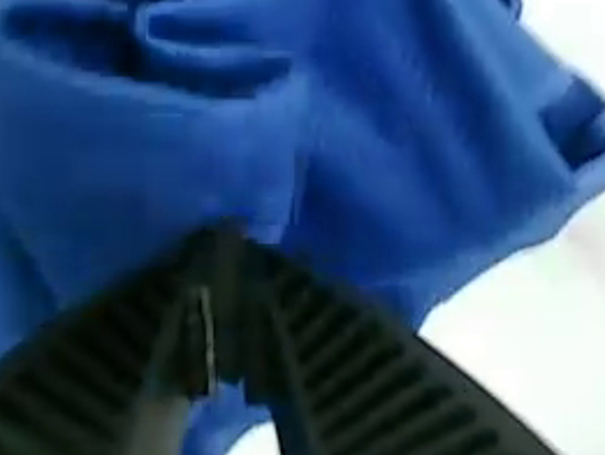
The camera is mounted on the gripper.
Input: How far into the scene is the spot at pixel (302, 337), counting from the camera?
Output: Depth: 4.4 in.
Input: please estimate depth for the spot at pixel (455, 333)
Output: Roughly 8.4 in from the viewpoint.
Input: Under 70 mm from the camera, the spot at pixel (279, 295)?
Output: No.
